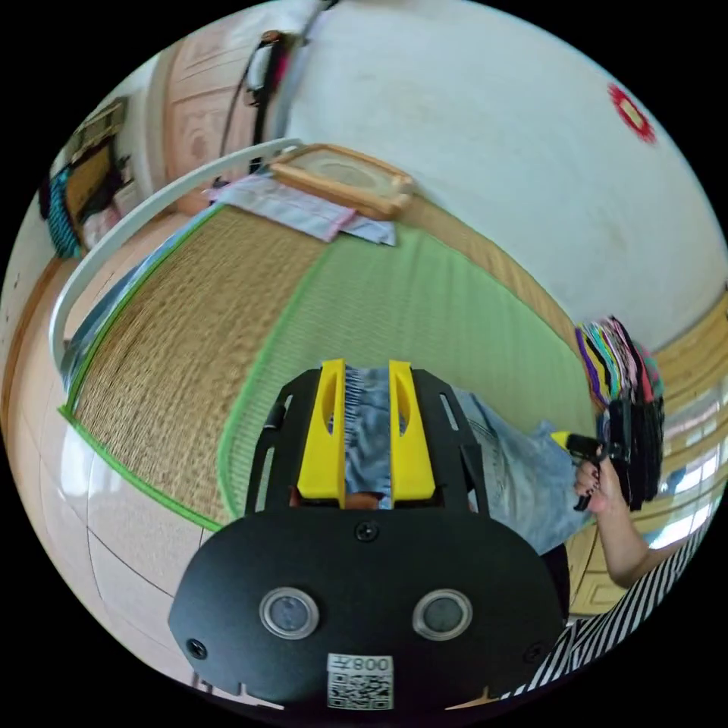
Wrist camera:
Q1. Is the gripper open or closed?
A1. The gripper is open, with a gap between its yellow jaws.

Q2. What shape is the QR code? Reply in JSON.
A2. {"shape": "square"}

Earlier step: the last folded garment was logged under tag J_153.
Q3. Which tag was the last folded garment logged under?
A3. The last folded garment was logged under tag J_153.

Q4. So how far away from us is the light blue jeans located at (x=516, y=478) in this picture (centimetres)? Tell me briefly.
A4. Looks like 31.0 cm.

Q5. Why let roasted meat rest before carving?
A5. Resting helps the meat hold on to its juices when it is cut.

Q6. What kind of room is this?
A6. It looks like a bedroom in a home, with a mat-covered bed against a white wall.

